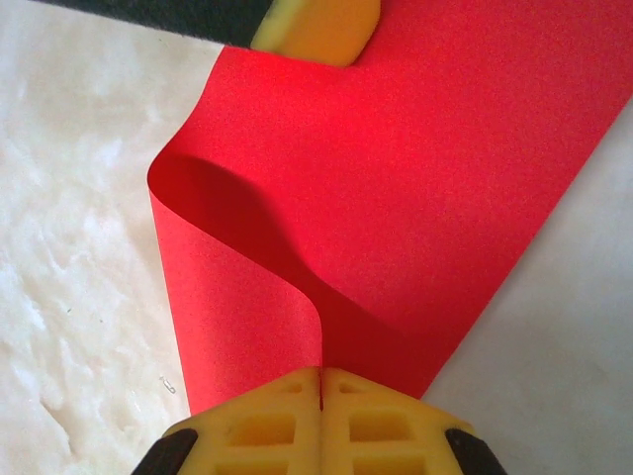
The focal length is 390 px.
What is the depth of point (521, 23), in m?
0.084
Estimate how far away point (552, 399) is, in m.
0.085
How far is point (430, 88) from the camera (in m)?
0.092
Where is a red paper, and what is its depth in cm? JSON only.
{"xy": [348, 210], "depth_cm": 10.0}
